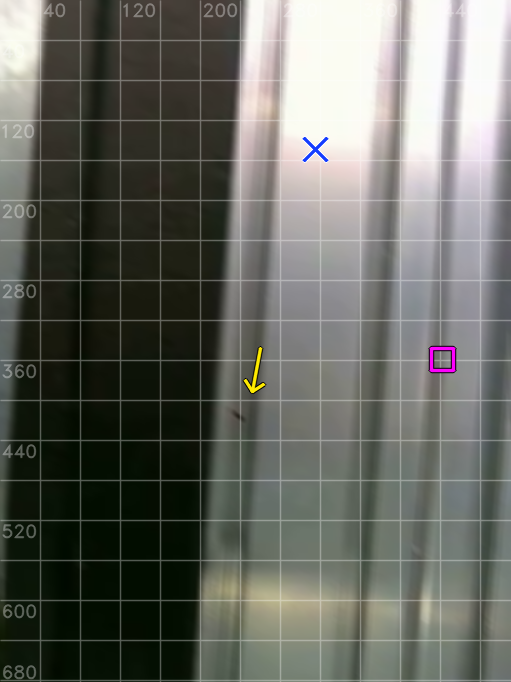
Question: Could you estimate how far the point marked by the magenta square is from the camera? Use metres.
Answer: 0.218

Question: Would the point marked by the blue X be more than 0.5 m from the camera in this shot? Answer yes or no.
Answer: No.

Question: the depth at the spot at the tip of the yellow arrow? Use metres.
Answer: 0.215

